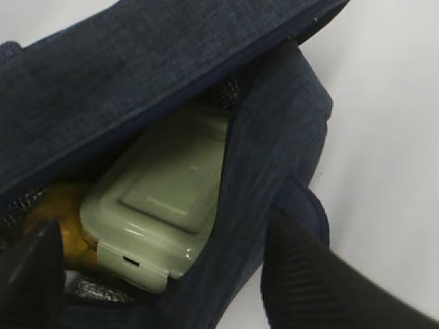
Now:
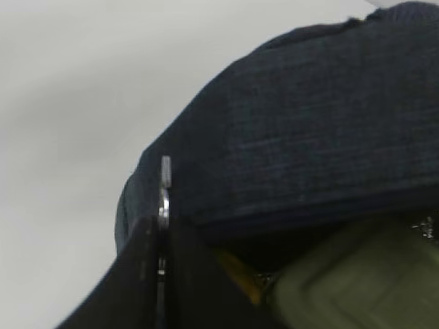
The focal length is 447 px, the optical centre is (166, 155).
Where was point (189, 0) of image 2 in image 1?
out of view
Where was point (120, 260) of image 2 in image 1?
on the gripper
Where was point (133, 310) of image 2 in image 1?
on the gripper
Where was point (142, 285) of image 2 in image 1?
on the gripper
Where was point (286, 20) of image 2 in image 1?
out of view
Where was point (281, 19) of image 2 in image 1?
out of view
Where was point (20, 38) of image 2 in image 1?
out of view
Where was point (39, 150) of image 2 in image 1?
out of view
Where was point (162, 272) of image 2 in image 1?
on the gripper
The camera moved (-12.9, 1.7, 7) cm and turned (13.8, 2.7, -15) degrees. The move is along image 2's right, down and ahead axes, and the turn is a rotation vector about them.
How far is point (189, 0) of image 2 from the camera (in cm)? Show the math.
Match in image 1: out of view, so can't triangulate
Depth ~ 52.0 cm
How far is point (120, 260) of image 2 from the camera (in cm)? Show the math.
Match in image 1: it moves with the camera, so can't triangulate
Depth ~ 9.4 cm
